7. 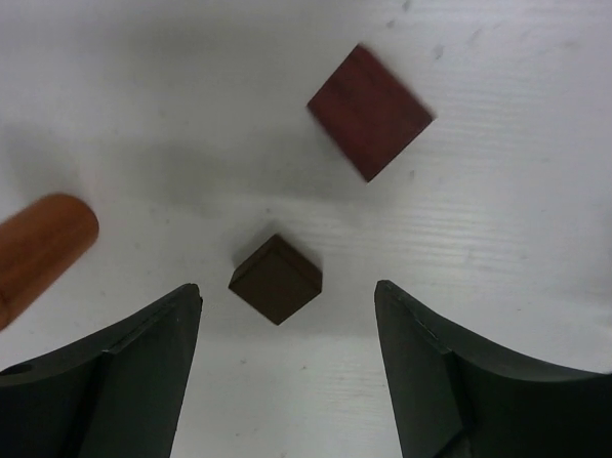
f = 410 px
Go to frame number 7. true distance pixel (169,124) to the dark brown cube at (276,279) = 7.6 centimetres.
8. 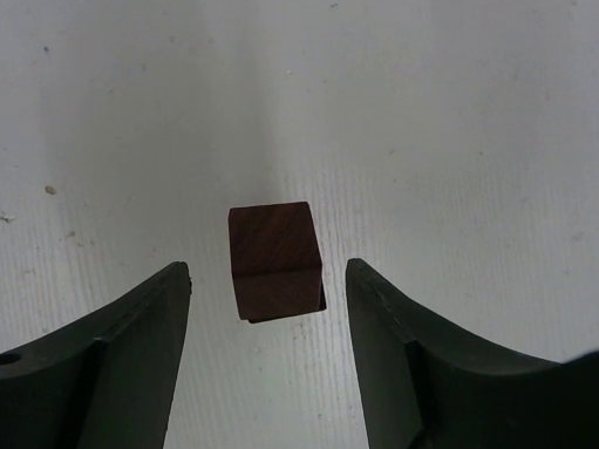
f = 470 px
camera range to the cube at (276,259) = 15.4 centimetres.
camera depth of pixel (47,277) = 23.1 centimetres.
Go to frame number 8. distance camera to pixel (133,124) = 23.0 centimetres.
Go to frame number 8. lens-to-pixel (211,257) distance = 24.0 centimetres.
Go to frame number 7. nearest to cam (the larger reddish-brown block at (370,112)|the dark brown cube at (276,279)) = The larger reddish-brown block.
